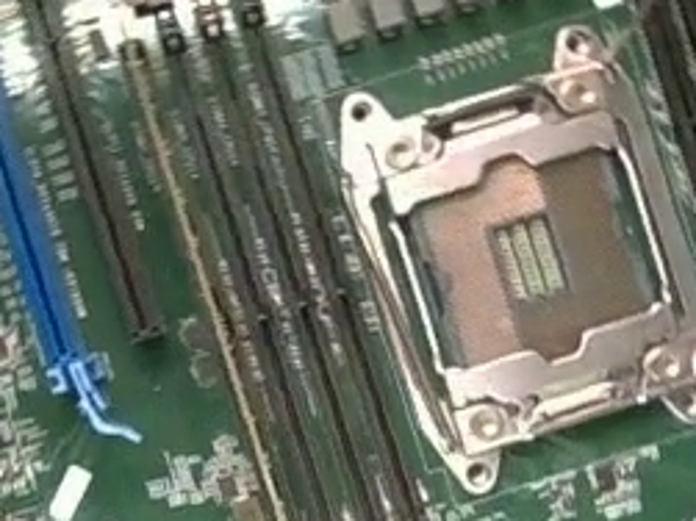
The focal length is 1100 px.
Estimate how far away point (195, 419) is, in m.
0.27
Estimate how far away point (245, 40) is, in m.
0.27
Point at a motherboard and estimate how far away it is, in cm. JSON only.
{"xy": [298, 178], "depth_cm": 26.8}
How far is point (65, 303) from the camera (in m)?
0.27
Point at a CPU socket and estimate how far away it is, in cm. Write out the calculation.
Position in the image: (514, 212)
Endpoints: (474, 97), (582, 420)
Size in pixels = sqrt((582 - 474)^2 + (420 - 97)^2) = 341 px
Actual size ≈ 8.4 cm
Distance = focal length * actual size / size in pixels = 1100 * 8.4 / 341 = 27.1 cm
